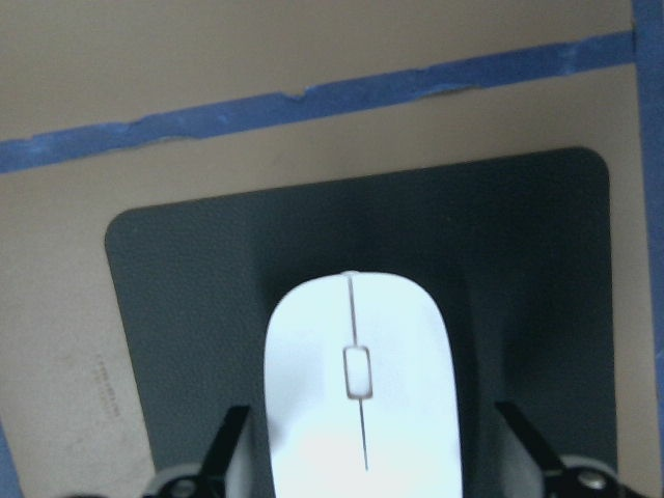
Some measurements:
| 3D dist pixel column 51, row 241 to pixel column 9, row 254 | 15 millimeters |
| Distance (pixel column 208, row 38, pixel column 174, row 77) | 16 millimeters |
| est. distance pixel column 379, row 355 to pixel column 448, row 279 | 36 millimeters |
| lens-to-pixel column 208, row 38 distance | 148 millimeters |
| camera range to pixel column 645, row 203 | 158 millimeters |
